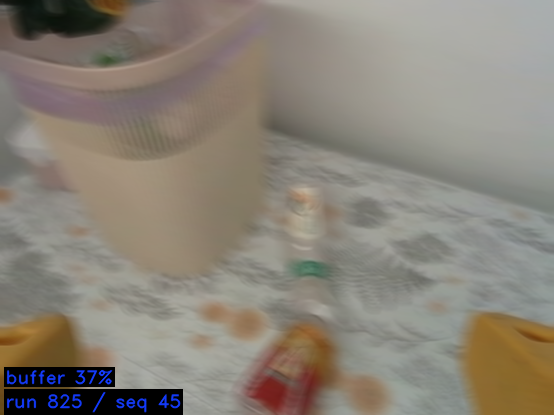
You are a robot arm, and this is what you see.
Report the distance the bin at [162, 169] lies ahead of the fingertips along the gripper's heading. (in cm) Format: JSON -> {"result_cm": 34.2}
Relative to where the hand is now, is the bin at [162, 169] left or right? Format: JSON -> {"result": "left"}
